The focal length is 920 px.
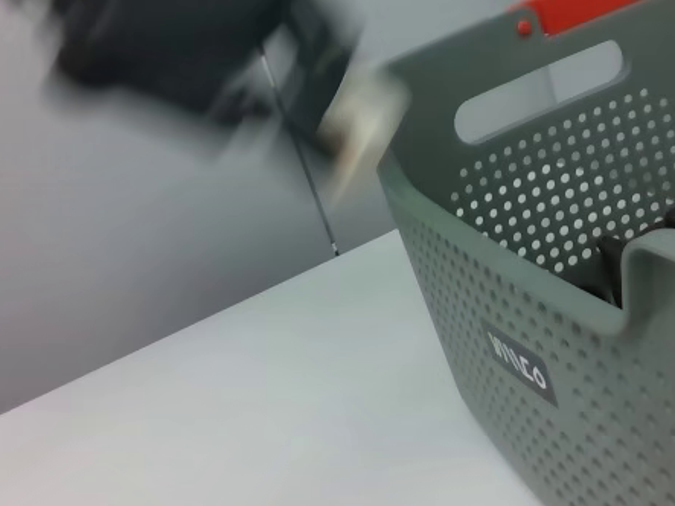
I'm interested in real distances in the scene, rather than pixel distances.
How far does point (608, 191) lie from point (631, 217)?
0.025 meters

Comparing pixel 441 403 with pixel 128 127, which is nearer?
pixel 441 403

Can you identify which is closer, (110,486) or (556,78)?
(110,486)

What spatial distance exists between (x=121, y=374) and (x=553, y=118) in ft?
1.262

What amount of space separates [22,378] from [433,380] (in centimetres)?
44.5

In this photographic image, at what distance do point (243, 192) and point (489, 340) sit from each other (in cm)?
47.2

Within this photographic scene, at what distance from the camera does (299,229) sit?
0.844 meters

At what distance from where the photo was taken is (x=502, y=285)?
1.102 ft

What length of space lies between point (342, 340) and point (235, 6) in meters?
0.335

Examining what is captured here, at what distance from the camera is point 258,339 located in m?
0.690

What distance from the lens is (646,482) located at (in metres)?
0.296

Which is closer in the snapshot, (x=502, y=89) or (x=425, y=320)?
(x=425, y=320)

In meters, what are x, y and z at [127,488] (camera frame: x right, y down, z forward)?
(-0.126, 0.141, 0.574)

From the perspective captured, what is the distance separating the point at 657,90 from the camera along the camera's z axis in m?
0.533

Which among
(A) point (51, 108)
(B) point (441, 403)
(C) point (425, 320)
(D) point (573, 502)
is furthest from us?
(A) point (51, 108)

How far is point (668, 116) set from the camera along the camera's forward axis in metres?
0.539

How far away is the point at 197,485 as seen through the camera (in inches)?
21.66

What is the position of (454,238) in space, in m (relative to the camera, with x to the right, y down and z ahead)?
(0.045, -0.006, 0.351)

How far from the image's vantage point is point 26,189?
0.787 m

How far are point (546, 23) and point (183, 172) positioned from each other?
393mm

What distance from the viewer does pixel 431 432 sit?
515 mm

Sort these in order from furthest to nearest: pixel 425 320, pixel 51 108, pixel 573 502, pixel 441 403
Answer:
1. pixel 51 108
2. pixel 425 320
3. pixel 441 403
4. pixel 573 502

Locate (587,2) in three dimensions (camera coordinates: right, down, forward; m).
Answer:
(0.141, -0.142, 0.512)
